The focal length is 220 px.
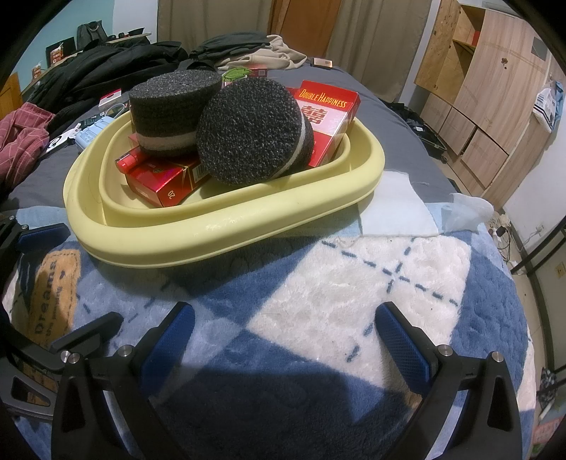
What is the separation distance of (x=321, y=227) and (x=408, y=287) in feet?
0.248

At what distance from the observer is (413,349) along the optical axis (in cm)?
7.1

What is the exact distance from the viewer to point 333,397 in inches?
3.62

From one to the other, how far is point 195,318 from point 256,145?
0.099m

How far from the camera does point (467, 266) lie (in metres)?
0.144

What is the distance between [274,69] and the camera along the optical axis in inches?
19.04

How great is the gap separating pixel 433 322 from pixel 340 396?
0.271 ft

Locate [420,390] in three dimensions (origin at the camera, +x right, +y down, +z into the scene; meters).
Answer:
(0.057, 0.060, 0.061)

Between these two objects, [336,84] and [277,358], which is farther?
[336,84]

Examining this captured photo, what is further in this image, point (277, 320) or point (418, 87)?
point (418, 87)

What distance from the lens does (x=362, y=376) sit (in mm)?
98

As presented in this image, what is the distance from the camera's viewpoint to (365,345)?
10.9 cm

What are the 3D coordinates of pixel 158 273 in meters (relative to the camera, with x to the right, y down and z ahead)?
(-0.078, 0.020, 0.125)

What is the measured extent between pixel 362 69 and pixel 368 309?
84.71 inches

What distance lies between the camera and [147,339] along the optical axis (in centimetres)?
7.1

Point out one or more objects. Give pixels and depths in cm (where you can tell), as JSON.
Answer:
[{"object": "pale yellow basin", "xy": [219, 230]}, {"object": "white cloth", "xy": [393, 205], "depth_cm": 17.3}]

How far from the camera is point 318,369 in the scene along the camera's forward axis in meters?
0.100
